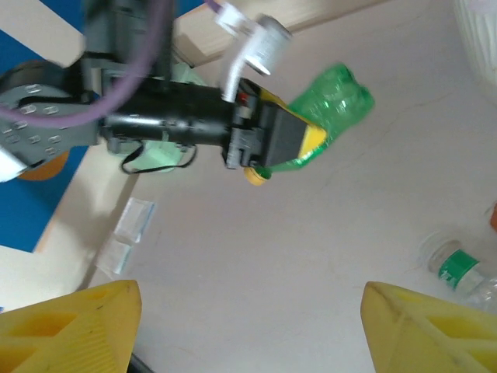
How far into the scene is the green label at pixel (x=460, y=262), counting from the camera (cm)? Roughly 27 cm from the viewpoint.
